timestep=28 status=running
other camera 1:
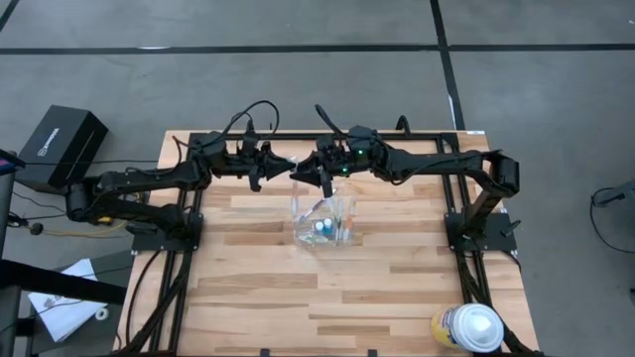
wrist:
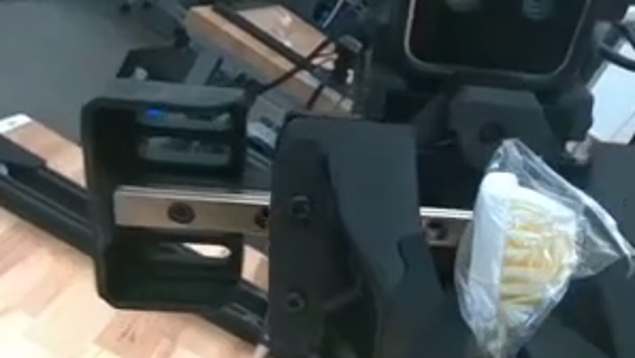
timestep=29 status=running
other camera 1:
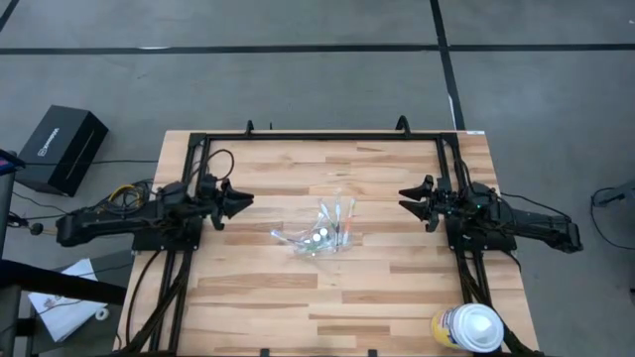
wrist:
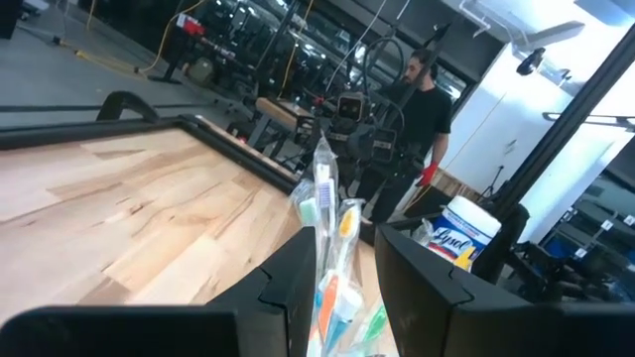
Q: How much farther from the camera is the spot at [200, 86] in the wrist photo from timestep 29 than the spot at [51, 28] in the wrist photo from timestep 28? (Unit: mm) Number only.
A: 1167
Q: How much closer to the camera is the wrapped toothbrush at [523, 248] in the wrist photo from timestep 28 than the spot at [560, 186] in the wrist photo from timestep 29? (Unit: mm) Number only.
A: 4064
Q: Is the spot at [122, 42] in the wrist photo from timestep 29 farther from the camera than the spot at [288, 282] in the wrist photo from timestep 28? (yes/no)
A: Yes
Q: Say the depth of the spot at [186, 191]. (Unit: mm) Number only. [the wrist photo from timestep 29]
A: 507
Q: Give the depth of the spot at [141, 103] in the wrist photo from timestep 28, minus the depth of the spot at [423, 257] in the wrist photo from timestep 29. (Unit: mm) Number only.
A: 81
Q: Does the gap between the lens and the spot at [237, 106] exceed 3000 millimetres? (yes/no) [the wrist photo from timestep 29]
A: Yes
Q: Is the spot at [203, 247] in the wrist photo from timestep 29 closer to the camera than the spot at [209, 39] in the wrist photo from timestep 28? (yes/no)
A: Yes
